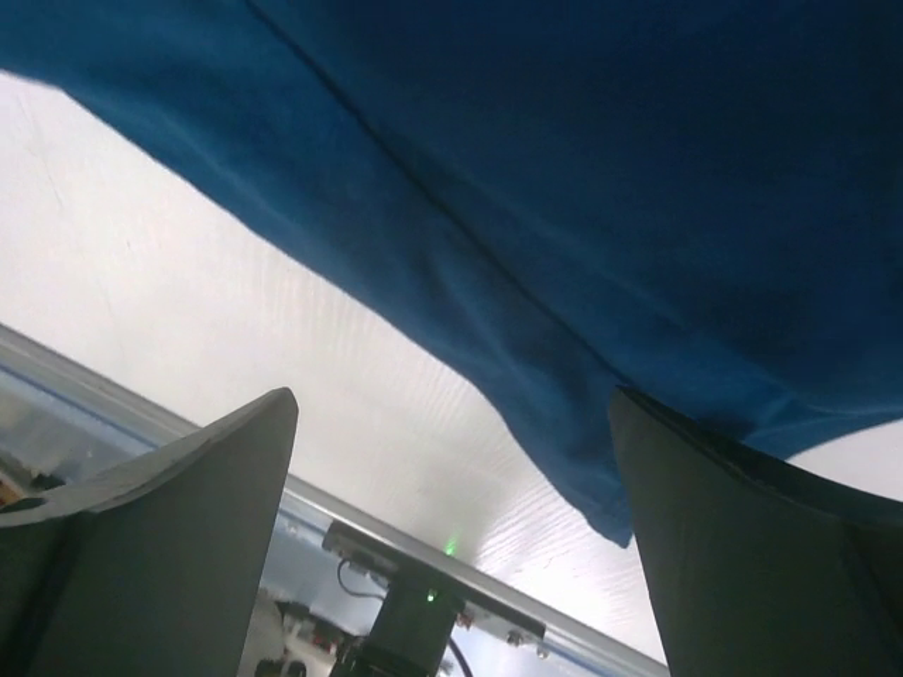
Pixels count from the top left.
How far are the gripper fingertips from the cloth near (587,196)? 0.061 meters
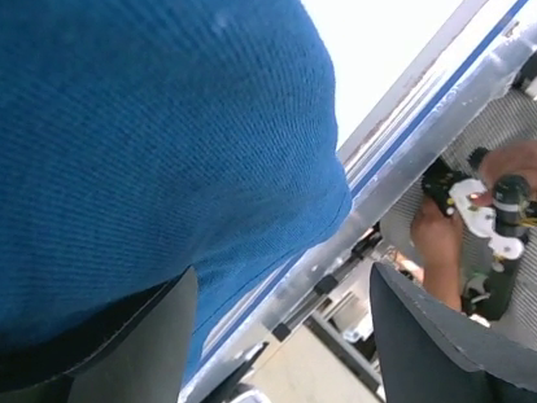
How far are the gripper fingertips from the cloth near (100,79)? 0.087 meters
